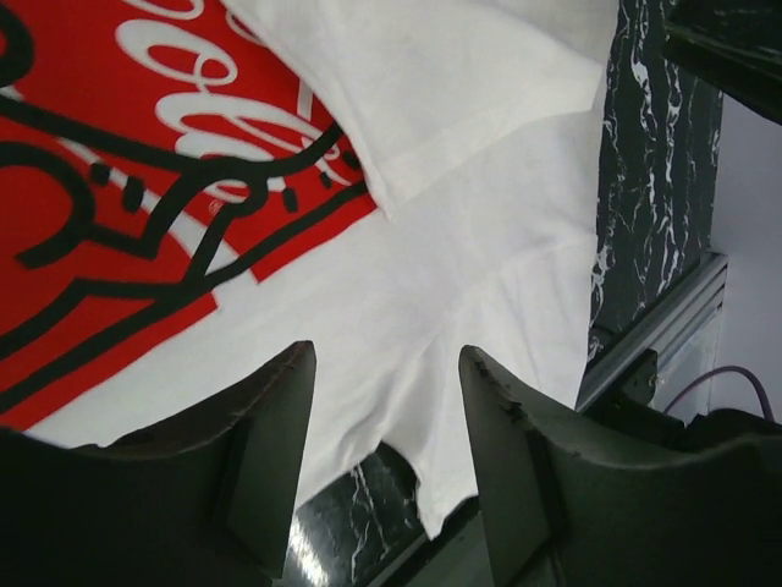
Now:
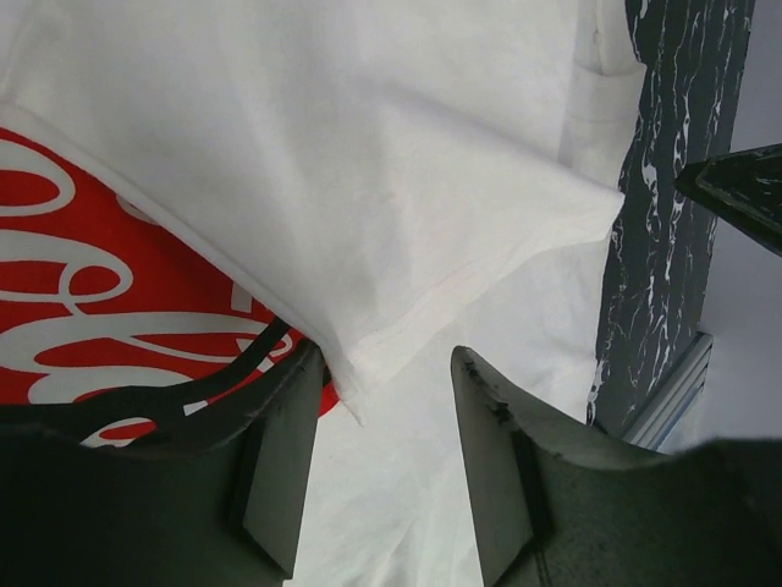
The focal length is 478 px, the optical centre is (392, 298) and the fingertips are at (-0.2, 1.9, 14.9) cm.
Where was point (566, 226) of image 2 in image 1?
[555, 92]
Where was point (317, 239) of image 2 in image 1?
[357, 66]
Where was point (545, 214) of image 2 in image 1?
[535, 80]
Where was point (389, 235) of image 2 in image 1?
[408, 74]
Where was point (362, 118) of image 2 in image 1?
out of view
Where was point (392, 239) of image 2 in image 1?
[411, 78]
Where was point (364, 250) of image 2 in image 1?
[390, 82]
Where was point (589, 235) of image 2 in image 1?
[577, 104]
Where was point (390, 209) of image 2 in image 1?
[407, 50]
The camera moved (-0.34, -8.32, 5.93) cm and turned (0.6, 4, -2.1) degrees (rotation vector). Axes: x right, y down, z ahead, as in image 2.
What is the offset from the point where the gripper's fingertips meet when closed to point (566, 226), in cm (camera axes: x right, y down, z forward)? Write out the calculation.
In image 1: (555, 92)
Lens distortion: small
Corrected for the turn = (555, 92) rotated by (-0.6, -4, 2.1) degrees = (525, 108)
Disparity in y = 108 - 226 = -118 px
Pixels from centre = 108 - 298 = -190 px
Depth = (focal length · move down - pixels from centre · move ahead) / disparity = (478 · (-8.32) - (-190) · 5.93) / (-118) = (-3976.96 - (-1126.7)) / (-118) = -2850.26 / (-118) = 24.2 cm
Right of the camera = (x - centre x) · depth / focal length = (566 - 392) · 24.2 / 478 = 8.8 cm
Down from the camera = (y - centre y) · depth / focal length = (226 - 298) · 24.2 / 478 = -3.6 cm
From the fingertips = (right, down, depth) - fingertips = (8.8, -3.6, 24.2) - (-0.2, 1.9, 14.9) = (9.0, -5.5, 9.3) cm
Would the fingertips close on that exact spot? no
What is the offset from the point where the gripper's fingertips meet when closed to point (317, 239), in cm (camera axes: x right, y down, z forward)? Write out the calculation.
In image 1: (357, 66)
Lens distortion: small
Corrected for the turn = (357, 66) rotated by (-0.6, -4, 2.1) degrees = (332, 69)
Disparity in y = 69 - 239 = -170 px
Pixels from centre = 69 - 298 = -229 px
Depth = (focal length · move down - pixels from centre · move ahead) / disparity = (478 · (-8.32) - (-229) · 5.93) / (-170) = (-3976.96 - (-1357.97)) / (-170) = -2618.99 / (-170) = 15.4 cm
Right of the camera = (x - centre x) · depth / focal length = (317 - 392) · 15.4 / 478 = -2.4 cm
Down from the camera = (y - centre y) · depth / focal length = (239 - 298) · 15.4 / 478 = -1.9 cm
From the fingertips = (right, down, depth) - fingertips = (-2.4, -1.9, 15.4) - (-0.2, 1.9, 14.9) = (-2.2, -3.8, 0.5) cm
Would the fingertips close on that exact spot? no
